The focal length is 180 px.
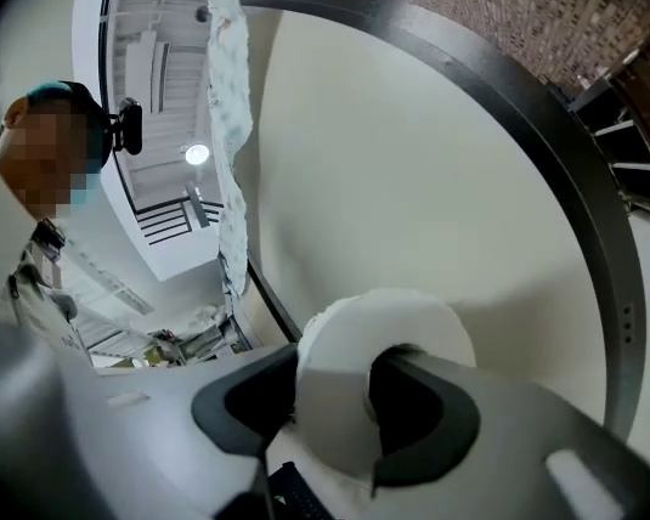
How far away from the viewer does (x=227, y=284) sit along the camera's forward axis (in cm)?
142.5

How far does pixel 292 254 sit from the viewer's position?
15.68 inches

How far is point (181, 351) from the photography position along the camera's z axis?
250.8 centimetres

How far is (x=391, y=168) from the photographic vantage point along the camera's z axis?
131 mm

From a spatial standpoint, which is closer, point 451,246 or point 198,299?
point 451,246

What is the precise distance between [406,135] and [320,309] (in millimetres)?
385

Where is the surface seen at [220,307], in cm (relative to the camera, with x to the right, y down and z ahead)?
(-183.9, 84.3, 296.8)

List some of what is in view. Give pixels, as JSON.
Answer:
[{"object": "toilet paper roll", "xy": [378, 320]}]

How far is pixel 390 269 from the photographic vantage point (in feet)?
0.599

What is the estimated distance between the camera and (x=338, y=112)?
14.1 cm

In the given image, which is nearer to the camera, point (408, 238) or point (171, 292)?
point (408, 238)

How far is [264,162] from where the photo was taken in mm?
310

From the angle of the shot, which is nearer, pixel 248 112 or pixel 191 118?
pixel 248 112

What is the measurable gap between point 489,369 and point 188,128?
5.312 m

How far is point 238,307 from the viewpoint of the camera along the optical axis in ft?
5.509

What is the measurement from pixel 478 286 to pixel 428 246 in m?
0.051

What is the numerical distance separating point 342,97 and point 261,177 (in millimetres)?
262

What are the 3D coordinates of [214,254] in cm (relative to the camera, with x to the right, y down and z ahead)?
(-168.4, -7.7, 258.7)
